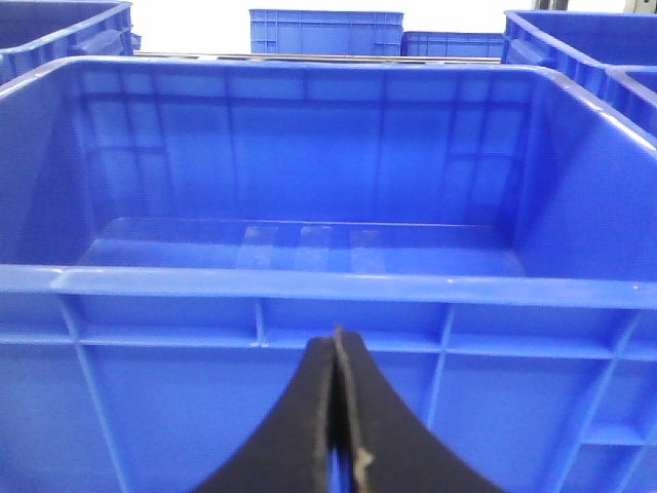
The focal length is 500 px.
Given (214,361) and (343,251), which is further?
(343,251)

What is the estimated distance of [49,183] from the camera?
1.338 feet

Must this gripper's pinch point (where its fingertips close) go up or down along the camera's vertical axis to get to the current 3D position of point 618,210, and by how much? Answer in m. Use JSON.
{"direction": "up", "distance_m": 0.047}

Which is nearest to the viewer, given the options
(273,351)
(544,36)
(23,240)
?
(273,351)

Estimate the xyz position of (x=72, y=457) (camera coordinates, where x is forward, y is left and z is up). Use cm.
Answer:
(23.0, 11.4, -10.0)

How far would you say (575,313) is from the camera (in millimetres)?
179

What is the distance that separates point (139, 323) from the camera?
18.8 centimetres

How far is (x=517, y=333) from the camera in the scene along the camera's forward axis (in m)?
0.186

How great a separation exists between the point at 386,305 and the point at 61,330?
0.389 feet

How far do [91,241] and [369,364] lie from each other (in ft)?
1.458

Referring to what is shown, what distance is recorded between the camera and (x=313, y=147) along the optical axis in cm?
47.3

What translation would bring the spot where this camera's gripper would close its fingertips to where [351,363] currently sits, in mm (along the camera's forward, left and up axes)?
(-20, -2, 7)

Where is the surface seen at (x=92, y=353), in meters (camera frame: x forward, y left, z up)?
(0.194, 0.089, -0.045)

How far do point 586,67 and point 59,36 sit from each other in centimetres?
52.3

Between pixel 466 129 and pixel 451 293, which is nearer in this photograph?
pixel 451 293

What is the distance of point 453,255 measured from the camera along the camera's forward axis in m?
0.477

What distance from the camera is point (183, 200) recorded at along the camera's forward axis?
50.6 centimetres

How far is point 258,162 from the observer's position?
0.482m

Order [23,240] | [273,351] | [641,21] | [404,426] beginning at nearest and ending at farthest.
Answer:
[404,426] → [273,351] → [23,240] → [641,21]

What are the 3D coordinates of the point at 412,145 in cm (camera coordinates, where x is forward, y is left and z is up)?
(47.0, -8.1, 8.3)

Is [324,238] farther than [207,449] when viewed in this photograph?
Yes

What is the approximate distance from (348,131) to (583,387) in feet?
1.034

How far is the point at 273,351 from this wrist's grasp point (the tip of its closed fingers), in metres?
0.079

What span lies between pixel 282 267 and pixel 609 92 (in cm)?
31.9

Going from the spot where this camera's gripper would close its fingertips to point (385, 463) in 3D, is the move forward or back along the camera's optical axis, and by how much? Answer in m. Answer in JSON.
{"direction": "back", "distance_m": 0.050}

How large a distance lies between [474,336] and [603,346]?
47 mm

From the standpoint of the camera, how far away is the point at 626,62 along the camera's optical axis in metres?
0.735
